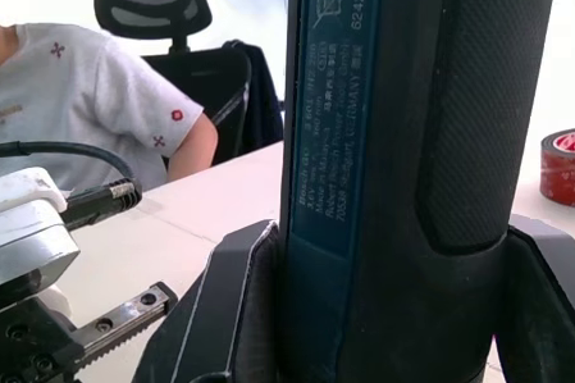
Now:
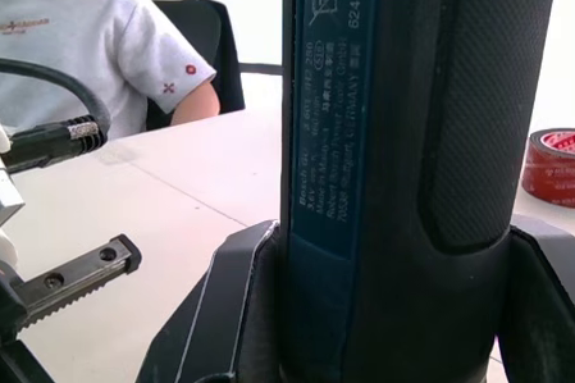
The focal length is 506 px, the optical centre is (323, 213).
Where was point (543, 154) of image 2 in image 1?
[556, 158]
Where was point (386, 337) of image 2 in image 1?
moved
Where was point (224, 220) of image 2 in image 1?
hidden
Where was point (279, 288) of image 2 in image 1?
on the gripper
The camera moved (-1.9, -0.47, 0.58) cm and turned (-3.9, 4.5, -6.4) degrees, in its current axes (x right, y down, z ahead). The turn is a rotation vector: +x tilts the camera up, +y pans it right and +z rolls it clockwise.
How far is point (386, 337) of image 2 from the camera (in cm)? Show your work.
Match in image 1: it moved, so can't triangulate
Depth by eye ≈ 7.2 cm
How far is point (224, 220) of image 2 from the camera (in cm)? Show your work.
Match in image 1: hidden, so can't triangulate
Depth by eye ≈ 42.5 cm
